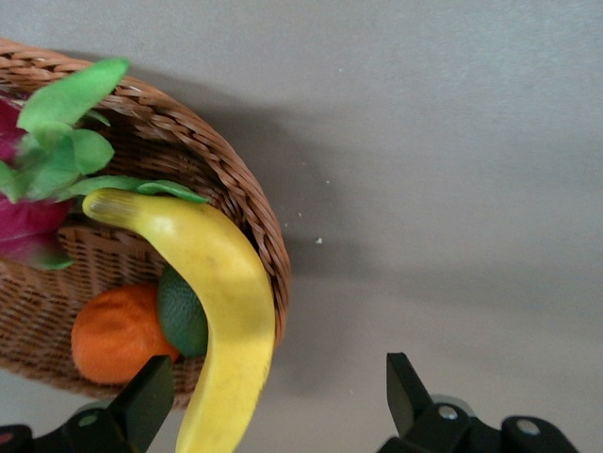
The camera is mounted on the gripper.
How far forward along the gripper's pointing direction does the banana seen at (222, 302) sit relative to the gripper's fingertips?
Along where the gripper points, the separation between its tips and the banana seen at (222, 302) is 0.028 meters.
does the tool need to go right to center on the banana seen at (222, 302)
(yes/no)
No.
